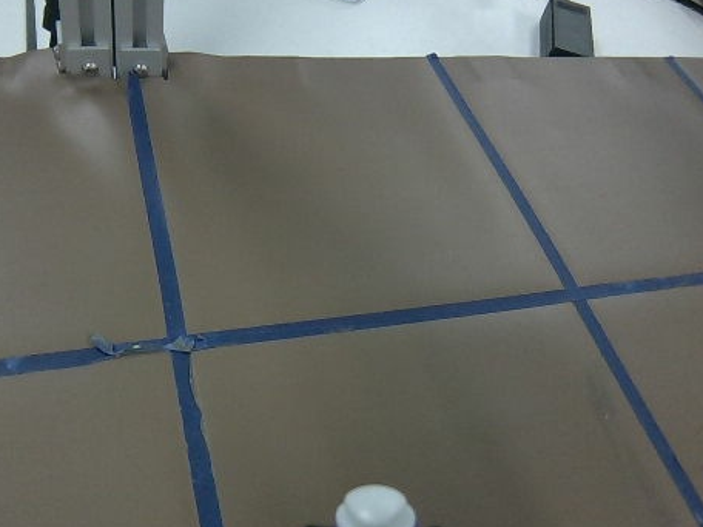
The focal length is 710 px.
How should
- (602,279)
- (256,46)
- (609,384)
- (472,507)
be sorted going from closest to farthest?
(472,507) → (609,384) → (602,279) → (256,46)

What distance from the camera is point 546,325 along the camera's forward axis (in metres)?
0.425

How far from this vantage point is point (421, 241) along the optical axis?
44.7 cm

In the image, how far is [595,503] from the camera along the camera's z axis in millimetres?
357

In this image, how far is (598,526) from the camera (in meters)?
0.349

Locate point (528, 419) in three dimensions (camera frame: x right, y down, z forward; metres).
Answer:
(0.093, 0.083, 0.380)

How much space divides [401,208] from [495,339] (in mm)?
106

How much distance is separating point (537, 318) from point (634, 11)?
0.606 metres

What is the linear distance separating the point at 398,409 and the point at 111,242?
0.592 ft

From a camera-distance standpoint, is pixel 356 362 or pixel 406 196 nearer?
pixel 356 362

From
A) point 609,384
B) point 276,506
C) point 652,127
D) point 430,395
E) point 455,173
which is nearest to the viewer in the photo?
point 276,506

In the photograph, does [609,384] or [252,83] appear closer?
[609,384]

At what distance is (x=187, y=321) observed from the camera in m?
0.369

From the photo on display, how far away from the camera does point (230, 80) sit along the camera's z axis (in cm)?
50.3

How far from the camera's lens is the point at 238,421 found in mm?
339

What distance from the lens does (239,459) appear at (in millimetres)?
327

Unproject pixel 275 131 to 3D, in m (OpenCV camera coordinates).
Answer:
(-0.051, -0.088, 0.480)

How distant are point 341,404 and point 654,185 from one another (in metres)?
0.315

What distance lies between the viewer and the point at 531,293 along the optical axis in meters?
0.440

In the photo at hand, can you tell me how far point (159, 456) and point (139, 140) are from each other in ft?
0.696

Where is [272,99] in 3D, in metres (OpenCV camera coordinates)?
(-0.055, -0.113, 0.500)

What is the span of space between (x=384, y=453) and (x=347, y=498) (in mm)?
223
